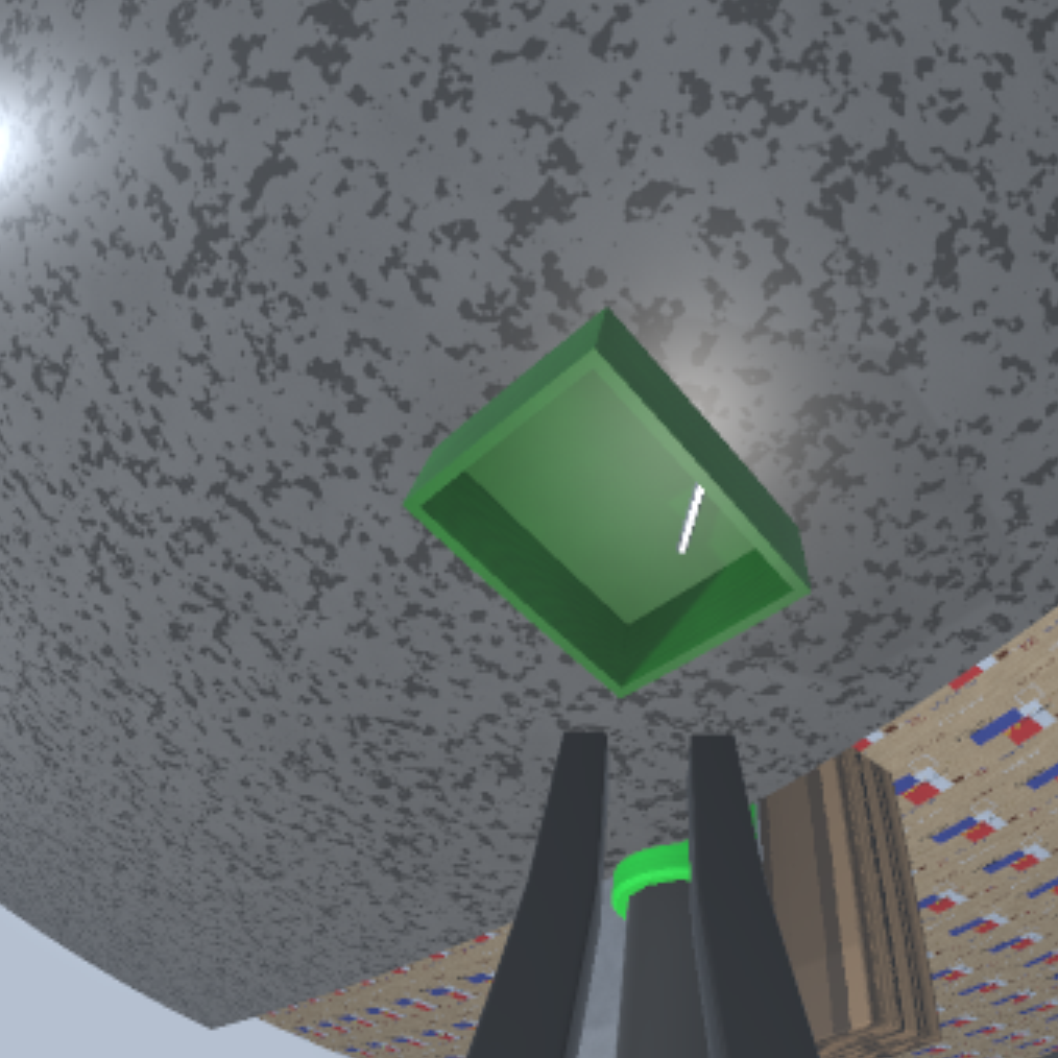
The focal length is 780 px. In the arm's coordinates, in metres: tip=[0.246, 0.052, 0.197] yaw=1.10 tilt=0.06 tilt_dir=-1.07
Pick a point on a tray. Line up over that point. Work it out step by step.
Tray: pixel (611, 511)
Spot straight below the gripper: (672, 326)
Error right in the image ≈ -0.021 m
Error up in the image ≈ -0.073 m
Image right, in the arm's axes = (cos(yaw), sin(yaw)) = (cos(1.10), sin(1.10)) = (0.454, 0.891)
Image up, in the arm's axes = (-sin(yaw), cos(yaw)) = (-0.891, 0.454)
Move = error right * image right + error up * image up = -0.021 * (0.454, 0.891) + (-0.073) * (-0.891, 0.454) = (0.056, -0.052) m
Target = tip + move = (0.246, 0.052) + (0.056, -0.052) = (0.302, 0.000) m
Length of the move = sqrt(0.056^2 + (-0.052)^2) = 0.076 m
Lined up before the move (within 0.02 m)? 0.076 >= 0.02, so no
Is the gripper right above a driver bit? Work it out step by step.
Driver bit: pixel (690, 518)
Spot straight below the gripper: (672, 326)
Error right in the image ≈ 0.009 m
Error up in the image ≈ -0.072 m
Image right, in the arm's axes = (cos(yaw), sin(yaw)) = (cos(1.10), sin(1.10)) = (0.454, 0.891)
Image up, in the arm's axes = (-sin(yaw), cos(yaw)) = (-0.891, 0.454)
Move = error right * image right + error up * image up = 0.009 * (0.454, 0.891) + (-0.072) * (-0.891, 0.454) = (0.068, -0.025) m
Target = tip + move = (0.246, 0.052) + (0.068, -0.025) = (0.314, 0.027) m
Length of the move = sqrt(0.068^2 + (-0.025)^2) = 0.072 m
Lined up (within 0.02 m)? 0.072 >= 0.02, so no
